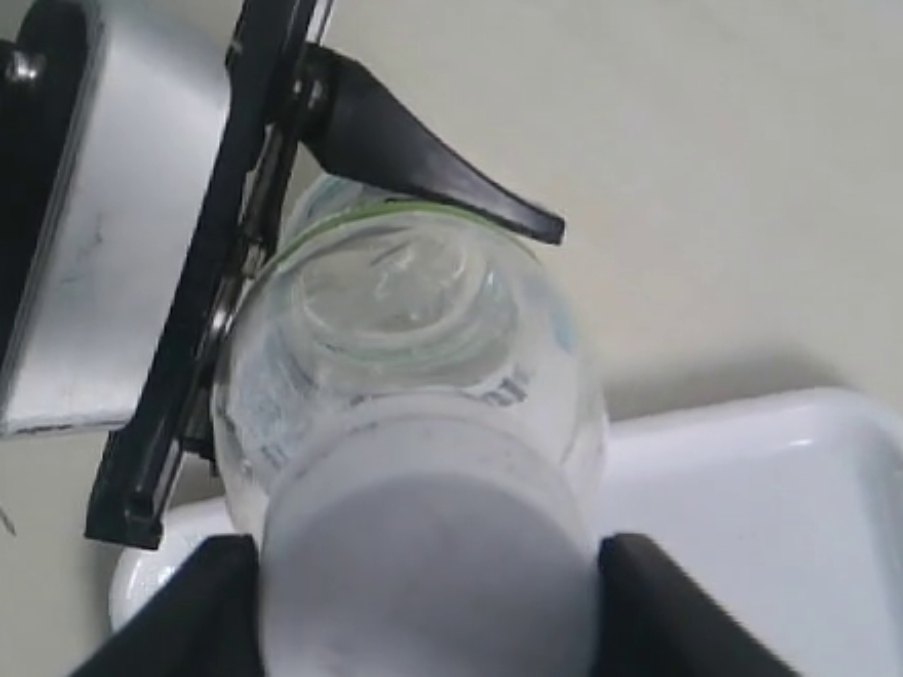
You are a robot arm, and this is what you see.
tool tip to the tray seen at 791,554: 23.9 centimeters.
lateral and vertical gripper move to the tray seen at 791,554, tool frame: 12.0 centimeters right, 10.6 centimeters down.
